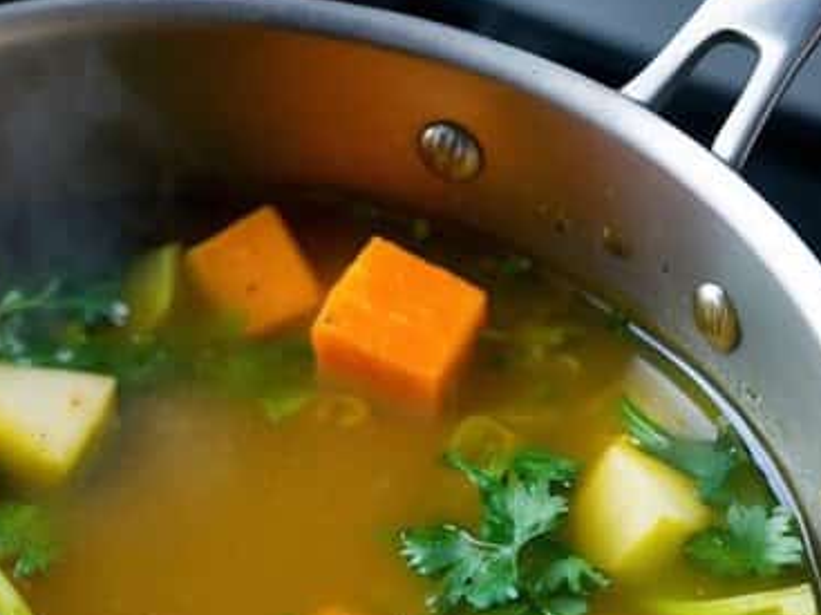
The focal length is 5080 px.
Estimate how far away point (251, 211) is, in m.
0.827
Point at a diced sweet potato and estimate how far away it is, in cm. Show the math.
Location: (399, 327)
Endpoints: (321, 309), (473, 343)
Span in the image = sqrt((473 - 321)^2 + (343 - 309)^2) = 156 px
Physical span ≈ 2.5 cm
Depth = focal length * physical span / span in the image = 5080 * 2.5 / 156 = 81.4 cm
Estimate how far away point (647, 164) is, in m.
0.761
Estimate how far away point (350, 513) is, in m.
0.786
